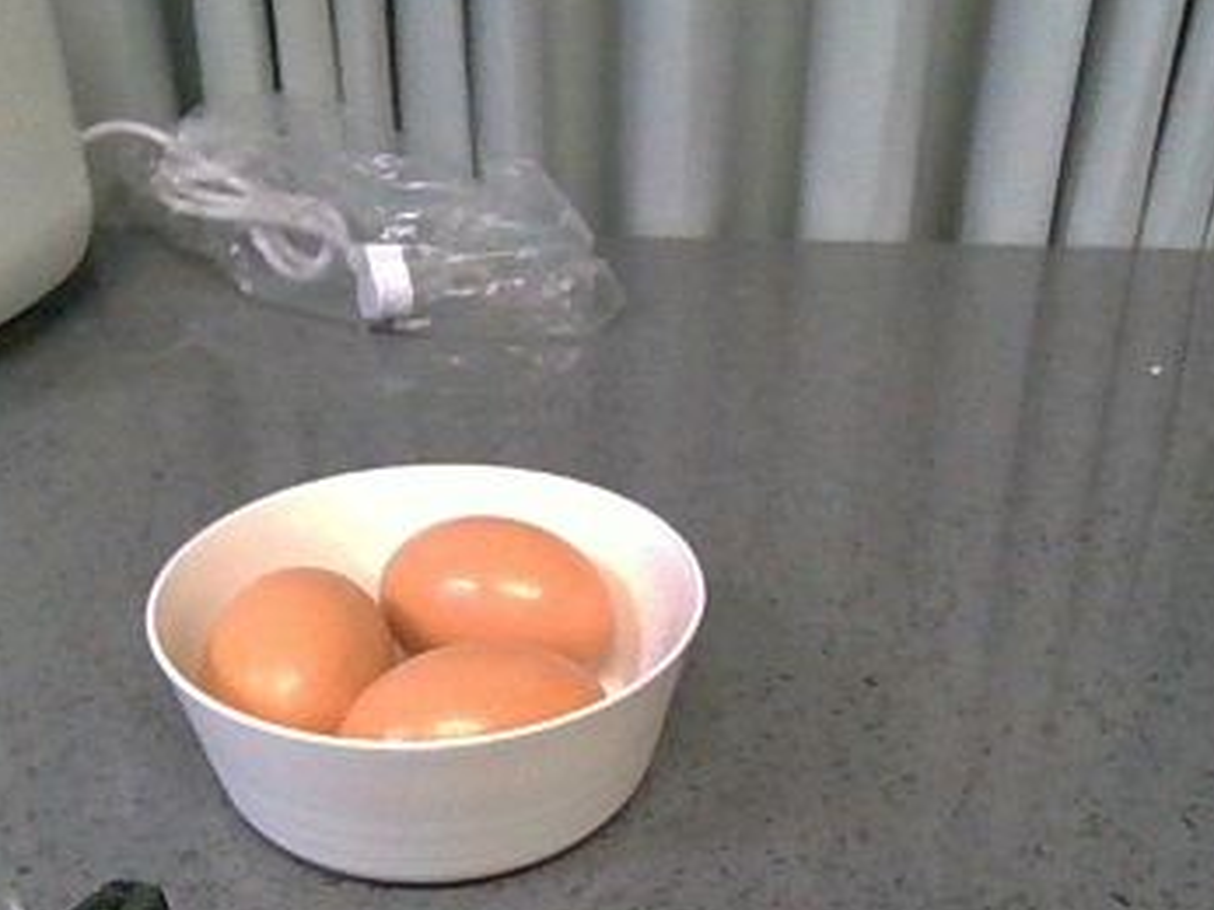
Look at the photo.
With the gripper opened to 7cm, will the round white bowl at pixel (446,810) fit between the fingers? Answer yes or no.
no
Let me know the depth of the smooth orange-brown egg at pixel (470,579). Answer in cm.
approx. 32.2cm
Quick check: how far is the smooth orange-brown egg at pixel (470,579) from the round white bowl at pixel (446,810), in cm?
approx. 7.3cm
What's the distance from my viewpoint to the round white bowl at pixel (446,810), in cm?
approx. 26.4cm
